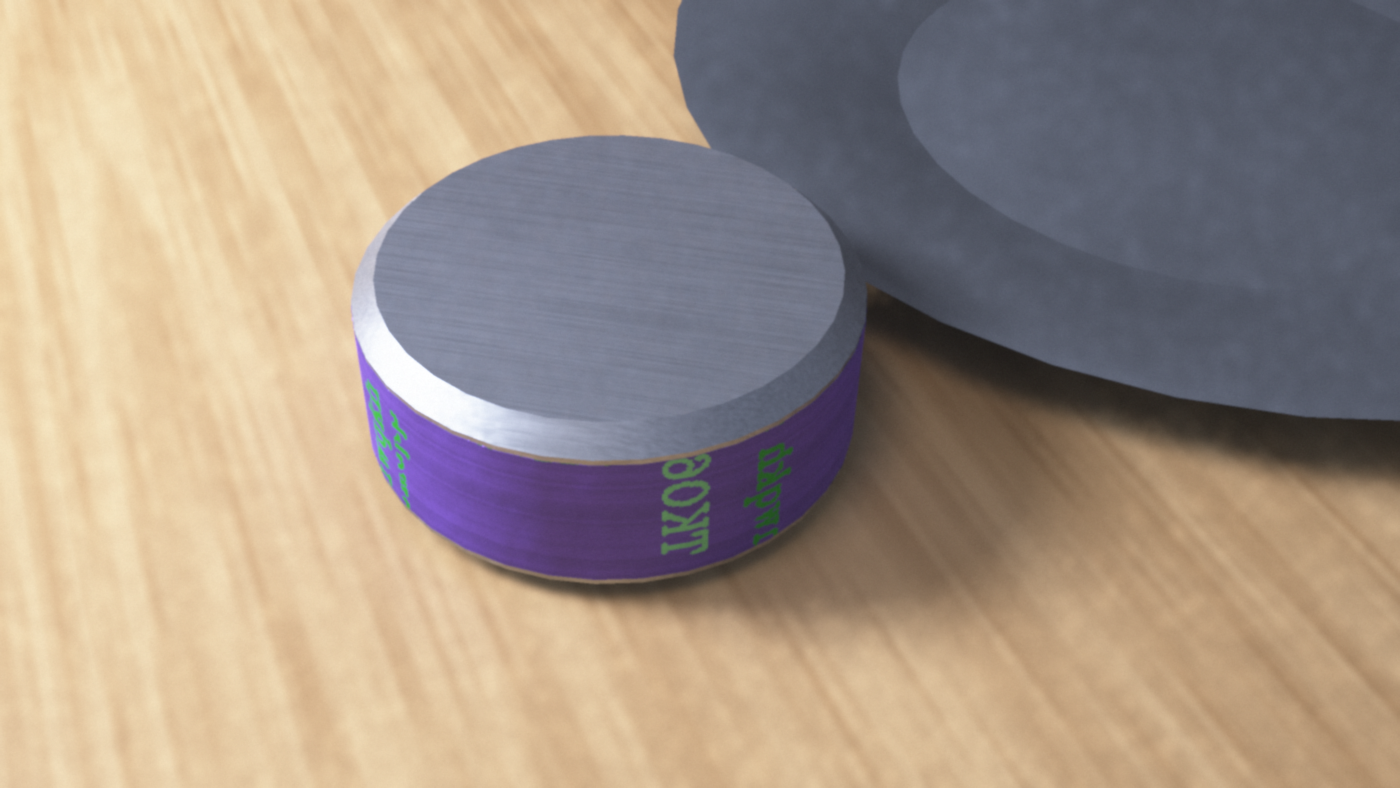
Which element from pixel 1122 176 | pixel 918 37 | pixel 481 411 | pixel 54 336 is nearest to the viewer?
pixel 481 411

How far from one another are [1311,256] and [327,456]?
0.196 m

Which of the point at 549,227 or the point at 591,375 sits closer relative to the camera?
the point at 591,375

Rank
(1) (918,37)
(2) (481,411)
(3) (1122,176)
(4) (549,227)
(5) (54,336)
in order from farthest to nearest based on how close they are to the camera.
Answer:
1. (1) (918,37)
2. (3) (1122,176)
3. (5) (54,336)
4. (4) (549,227)
5. (2) (481,411)

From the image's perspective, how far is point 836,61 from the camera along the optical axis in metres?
0.362

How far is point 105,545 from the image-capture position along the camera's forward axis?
0.849 ft

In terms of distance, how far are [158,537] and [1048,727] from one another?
14.5cm

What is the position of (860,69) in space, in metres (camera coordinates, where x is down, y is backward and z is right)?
(-0.074, -0.363, 0.037)

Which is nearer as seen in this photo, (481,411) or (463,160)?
(481,411)

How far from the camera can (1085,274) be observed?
1.002 ft

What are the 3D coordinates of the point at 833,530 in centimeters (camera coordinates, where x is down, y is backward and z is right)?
(2.3, -26.5, 2.2)

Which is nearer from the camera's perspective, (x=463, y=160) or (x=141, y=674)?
(x=141, y=674)

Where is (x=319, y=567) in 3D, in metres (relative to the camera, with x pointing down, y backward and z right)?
(0.028, -0.256, -0.061)

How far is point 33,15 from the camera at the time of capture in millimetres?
387

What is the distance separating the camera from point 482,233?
266mm

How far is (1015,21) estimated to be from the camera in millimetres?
388

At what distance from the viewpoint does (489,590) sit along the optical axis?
9.98 inches

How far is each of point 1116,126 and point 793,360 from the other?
146mm

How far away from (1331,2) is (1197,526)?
193mm

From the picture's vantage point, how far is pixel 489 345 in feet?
0.802

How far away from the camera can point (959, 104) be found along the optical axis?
1.177 feet

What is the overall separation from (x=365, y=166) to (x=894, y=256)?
0.120 meters

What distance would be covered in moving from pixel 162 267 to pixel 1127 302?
0.187 meters
